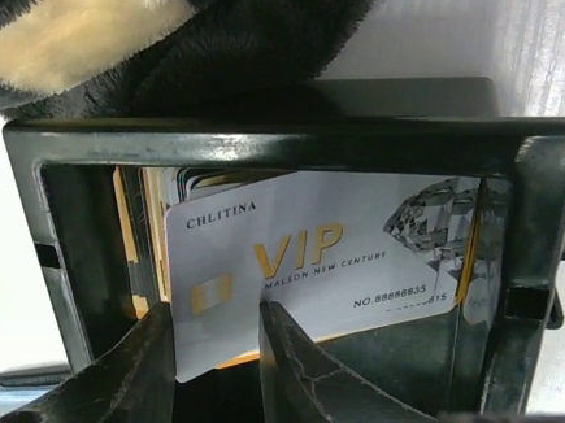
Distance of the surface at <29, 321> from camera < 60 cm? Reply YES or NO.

YES.

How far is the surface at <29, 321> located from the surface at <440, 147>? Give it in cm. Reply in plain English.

Going straight from the surface at <29, 321> to the surface at <440, 147> covers 24 cm.

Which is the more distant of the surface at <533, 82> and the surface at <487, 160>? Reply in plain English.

Between the surface at <487, 160> and the surface at <533, 82>, the one that lies farther from the camera is the surface at <533, 82>.

